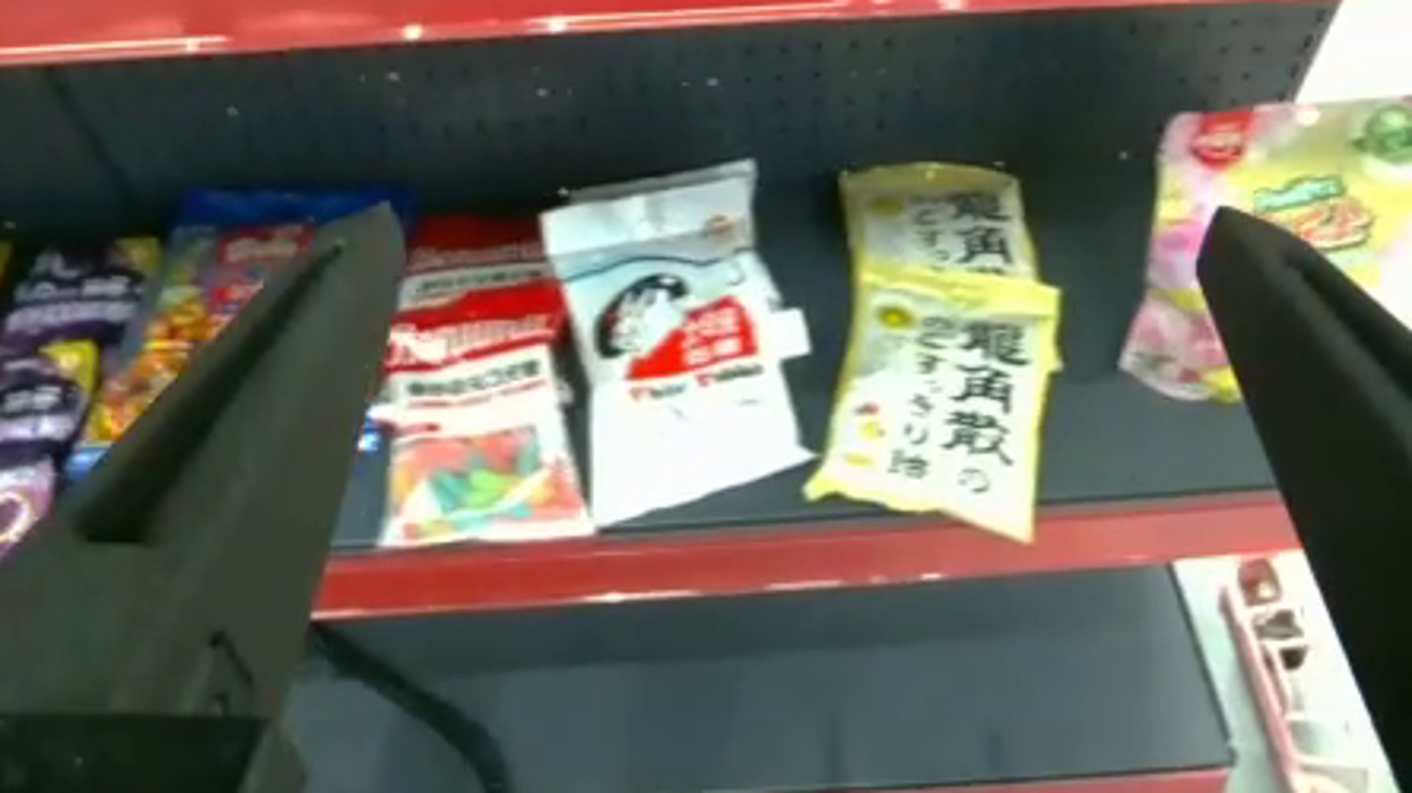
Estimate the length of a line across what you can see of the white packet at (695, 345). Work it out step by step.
True size ≈ 14.2 cm
Edges: (585, 364), (801, 327)
Size in the image = sqrt((801 - 585)^2 + (364 - 327)^2) = 219 px
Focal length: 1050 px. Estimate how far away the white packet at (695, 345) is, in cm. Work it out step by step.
Depth = focal length * true size / size in the image = 1050 * 14.2 / 219 = 68.1 cm
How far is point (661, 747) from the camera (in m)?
0.915
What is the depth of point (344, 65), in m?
0.718
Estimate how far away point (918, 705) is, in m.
0.930
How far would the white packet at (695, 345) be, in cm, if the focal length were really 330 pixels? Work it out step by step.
Depth = focal length * true size / size in the image = 330 * 14.2 / 219 = 21.4 cm
